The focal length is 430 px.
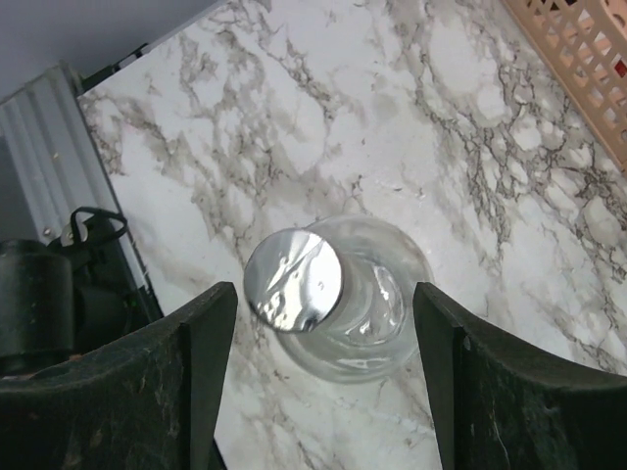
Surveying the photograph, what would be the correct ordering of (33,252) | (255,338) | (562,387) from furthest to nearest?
(255,338) → (33,252) → (562,387)

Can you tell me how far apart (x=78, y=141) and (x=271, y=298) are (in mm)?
427

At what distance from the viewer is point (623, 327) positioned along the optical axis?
301mm

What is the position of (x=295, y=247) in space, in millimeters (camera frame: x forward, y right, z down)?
(131, -5, 4)

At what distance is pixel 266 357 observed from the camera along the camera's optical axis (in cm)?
36.8

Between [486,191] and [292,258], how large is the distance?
0.877 ft

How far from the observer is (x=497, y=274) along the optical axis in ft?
1.089

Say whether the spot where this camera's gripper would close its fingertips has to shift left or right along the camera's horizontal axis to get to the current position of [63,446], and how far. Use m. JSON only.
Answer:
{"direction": "left", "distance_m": 0.039}

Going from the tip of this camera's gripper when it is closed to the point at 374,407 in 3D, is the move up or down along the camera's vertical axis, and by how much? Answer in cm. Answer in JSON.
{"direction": "down", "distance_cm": 11.9}

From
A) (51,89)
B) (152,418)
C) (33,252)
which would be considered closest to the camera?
(152,418)

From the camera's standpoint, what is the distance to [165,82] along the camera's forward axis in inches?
17.79

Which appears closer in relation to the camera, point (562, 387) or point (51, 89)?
point (562, 387)

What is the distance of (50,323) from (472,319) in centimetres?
28.3

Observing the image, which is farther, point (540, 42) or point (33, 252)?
point (540, 42)

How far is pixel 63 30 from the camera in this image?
1.501ft

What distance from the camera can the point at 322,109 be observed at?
0.400 meters

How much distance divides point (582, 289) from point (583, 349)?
0.045 meters

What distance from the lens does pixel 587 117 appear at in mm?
333

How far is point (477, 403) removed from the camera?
0.080m

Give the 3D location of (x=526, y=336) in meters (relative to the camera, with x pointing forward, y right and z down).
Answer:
(0.318, 0.165, 0.079)

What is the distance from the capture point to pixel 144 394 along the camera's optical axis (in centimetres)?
8.2

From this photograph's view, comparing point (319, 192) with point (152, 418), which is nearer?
point (152, 418)

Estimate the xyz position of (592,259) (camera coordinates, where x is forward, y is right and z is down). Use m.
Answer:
(0.316, 0.218, 0.020)

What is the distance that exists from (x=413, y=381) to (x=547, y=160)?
212 mm

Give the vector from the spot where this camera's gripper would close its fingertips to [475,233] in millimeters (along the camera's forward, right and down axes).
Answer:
(193, 129, -21)

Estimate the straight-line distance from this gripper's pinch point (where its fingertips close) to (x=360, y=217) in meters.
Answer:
0.224

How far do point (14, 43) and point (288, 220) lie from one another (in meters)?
0.340
